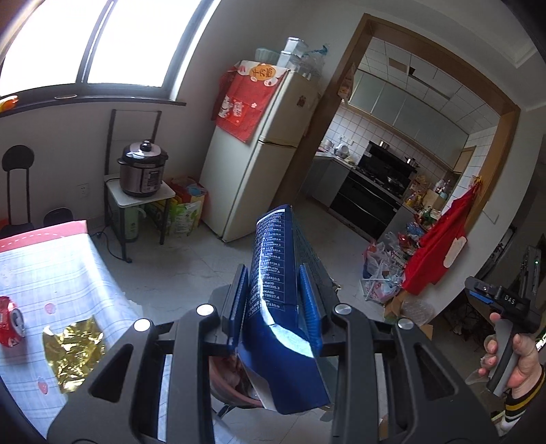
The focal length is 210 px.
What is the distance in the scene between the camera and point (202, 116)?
4.635 ft

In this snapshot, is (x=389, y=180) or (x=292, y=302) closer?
(x=292, y=302)

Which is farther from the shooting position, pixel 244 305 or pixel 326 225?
pixel 326 225

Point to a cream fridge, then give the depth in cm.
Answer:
(259,150), 127.7 cm

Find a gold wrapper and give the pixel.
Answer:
(73, 351)

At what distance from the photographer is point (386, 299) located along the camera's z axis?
1.685 m

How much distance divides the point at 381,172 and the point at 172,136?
288.6cm

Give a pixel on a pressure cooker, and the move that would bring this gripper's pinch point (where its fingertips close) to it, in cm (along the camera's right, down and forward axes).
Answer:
(143,169), offset (-66.1, -28.9, 77.1)

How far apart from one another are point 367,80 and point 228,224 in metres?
2.973

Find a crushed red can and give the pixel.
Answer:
(10, 321)

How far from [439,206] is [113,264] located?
3.280 meters

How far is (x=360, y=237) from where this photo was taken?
291.3cm

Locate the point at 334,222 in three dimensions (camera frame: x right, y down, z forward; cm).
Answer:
(88.3, 4.6, 297.9)

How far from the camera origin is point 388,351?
59mm

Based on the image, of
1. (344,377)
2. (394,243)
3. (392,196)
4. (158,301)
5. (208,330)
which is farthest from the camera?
(392,196)

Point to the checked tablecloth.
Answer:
(51, 273)

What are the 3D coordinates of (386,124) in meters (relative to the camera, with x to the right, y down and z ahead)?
(1.710, -1.429, 2.624)

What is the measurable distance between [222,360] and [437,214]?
2.507 meters

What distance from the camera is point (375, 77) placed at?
240.3cm

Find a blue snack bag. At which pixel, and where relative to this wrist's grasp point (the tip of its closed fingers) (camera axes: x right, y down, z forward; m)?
(285, 307), offset (0.005, 0.005, -0.041)

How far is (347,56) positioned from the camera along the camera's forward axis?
1239 mm

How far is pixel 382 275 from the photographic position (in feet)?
5.849

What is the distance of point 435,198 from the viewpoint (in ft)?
6.912
